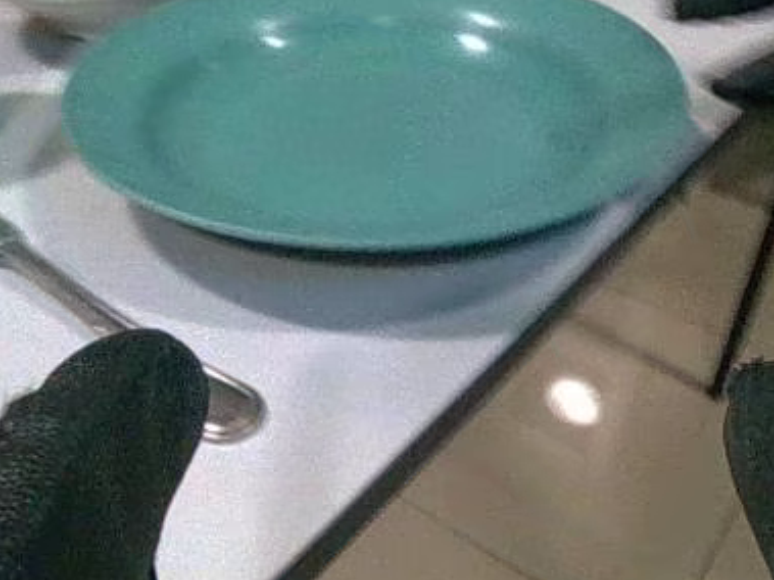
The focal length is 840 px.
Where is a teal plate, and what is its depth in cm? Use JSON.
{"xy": [384, 109], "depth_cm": 34.0}
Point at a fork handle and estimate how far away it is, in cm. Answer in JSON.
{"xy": [235, 409], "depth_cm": 22.3}
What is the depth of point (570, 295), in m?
0.267
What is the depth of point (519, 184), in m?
0.296
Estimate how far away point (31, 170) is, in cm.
31.8
